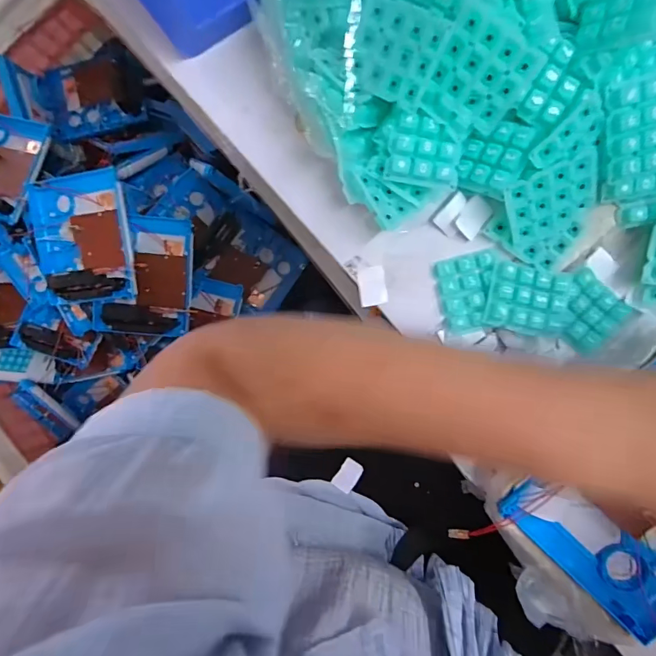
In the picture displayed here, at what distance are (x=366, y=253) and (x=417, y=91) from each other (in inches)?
4.43

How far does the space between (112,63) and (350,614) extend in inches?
38.16

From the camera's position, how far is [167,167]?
2.487 feet

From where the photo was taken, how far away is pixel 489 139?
306 mm

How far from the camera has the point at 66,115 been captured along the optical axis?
792 mm

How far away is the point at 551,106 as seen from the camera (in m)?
0.29

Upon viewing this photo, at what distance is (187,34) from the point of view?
1.145 feet

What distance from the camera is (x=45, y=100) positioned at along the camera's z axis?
78.1 centimetres

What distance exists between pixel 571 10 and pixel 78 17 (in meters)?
0.82

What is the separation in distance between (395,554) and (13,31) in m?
0.94

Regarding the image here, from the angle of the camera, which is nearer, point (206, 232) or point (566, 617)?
point (566, 617)

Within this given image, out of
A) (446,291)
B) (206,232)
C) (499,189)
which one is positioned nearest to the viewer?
(499,189)

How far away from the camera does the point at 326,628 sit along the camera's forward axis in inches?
8.25

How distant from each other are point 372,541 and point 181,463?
9.52 inches

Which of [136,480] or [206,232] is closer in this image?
[136,480]

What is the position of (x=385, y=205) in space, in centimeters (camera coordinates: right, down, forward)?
(4.1, -8.6, 31.4)

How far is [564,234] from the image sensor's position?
12.44 inches

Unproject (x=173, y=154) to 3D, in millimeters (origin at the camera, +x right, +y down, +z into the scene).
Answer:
(-263, -291, 749)

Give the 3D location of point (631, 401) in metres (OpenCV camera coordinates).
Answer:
(0.126, 0.031, 0.177)

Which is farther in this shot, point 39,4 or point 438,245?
point 39,4

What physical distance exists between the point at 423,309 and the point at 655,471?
0.622 feet

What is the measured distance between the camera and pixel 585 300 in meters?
0.32

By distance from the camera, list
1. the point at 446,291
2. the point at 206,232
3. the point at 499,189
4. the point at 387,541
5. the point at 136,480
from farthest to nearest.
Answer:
the point at 206,232, the point at 387,541, the point at 446,291, the point at 499,189, the point at 136,480
